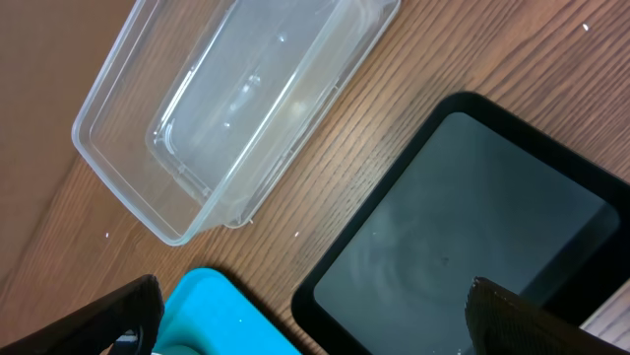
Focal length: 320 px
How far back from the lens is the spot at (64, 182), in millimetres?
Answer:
488 millimetres
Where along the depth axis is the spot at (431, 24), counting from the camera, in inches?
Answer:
12.3 inches
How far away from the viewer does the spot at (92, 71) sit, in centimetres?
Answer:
41.9 centimetres
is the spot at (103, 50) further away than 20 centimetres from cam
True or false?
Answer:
true
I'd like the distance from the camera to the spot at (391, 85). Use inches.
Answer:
12.8 inches
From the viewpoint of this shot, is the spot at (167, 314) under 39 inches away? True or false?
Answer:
true
